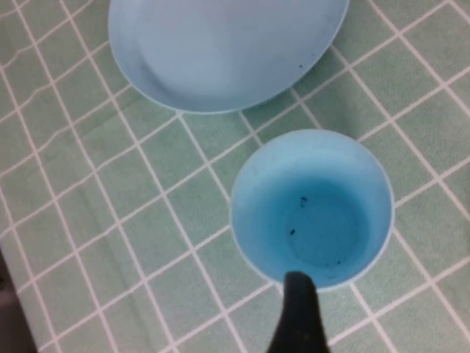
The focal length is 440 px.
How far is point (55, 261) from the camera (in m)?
0.36
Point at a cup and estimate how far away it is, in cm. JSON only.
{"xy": [312, 209], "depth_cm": 30.8}
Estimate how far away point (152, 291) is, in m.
0.33
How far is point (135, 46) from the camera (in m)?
0.37
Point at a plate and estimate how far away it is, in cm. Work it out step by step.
Location: (221, 44)
Edge pixels: (114, 57), (320, 57)
Span in pixels = 320 - 114 = 206 px
True span ≈ 16.4 cm
Depth = focal length · true span / span in pixels = 440 · 16.4 / 206 = 35.0 cm
